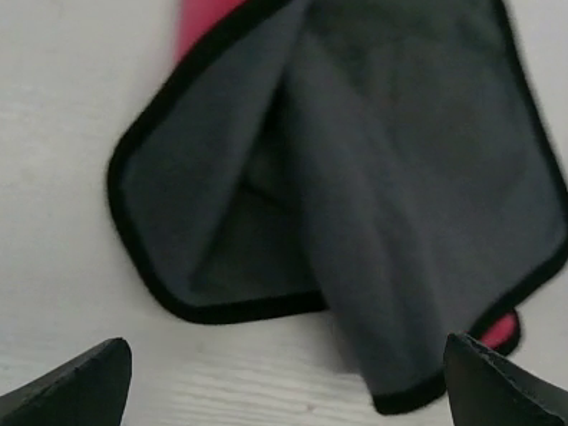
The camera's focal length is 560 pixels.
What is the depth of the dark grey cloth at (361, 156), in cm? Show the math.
Physical size: about 18.7 cm
Edge pixels: (221, 23), (516, 303)
Size in the image = sqrt((516 - 221)^2 + (303 - 23)^2) = 407 px
Distance = focal length * physical size / size in the image = 560 * 18.7 / 407 = 25.7 cm
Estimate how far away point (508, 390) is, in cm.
10.3
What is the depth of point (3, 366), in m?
0.228
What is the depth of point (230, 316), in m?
0.250
